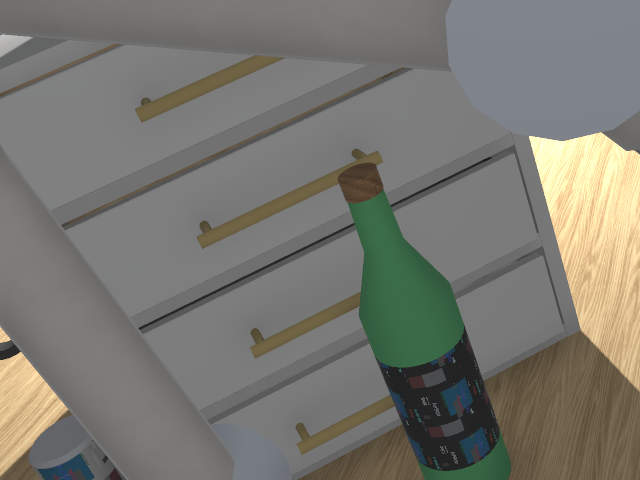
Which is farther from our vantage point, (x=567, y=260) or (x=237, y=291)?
(x=567, y=260)

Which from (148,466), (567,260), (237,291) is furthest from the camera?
(567,260)

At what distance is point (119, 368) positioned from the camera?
1.875 feet

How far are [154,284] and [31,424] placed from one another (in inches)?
19.75

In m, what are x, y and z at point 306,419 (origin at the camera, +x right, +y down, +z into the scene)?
(-0.012, 0.166, 0.773)

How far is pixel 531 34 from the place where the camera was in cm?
33.7

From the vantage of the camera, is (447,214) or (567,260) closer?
(447,214)

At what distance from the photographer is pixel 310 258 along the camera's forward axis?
2.363ft

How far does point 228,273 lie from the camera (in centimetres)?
71.5

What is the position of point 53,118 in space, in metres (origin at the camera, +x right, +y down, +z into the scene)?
(-0.197, -0.090, 0.619)

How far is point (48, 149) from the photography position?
62.5cm

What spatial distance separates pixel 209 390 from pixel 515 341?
30.1 cm

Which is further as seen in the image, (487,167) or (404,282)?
(487,167)

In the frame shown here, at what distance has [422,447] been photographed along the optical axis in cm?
68.9

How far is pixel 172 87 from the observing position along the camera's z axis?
0.637 m

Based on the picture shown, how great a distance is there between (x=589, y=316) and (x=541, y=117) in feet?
1.835

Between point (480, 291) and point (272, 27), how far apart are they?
458 mm

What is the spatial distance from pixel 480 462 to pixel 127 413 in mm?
293

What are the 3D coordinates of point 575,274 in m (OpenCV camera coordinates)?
(0.286, 0.039, 0.939)

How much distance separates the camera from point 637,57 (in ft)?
1.089

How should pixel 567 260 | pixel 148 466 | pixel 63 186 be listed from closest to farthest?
pixel 148 466 < pixel 63 186 < pixel 567 260

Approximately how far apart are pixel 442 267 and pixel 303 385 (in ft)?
0.543

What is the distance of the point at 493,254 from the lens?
776 millimetres
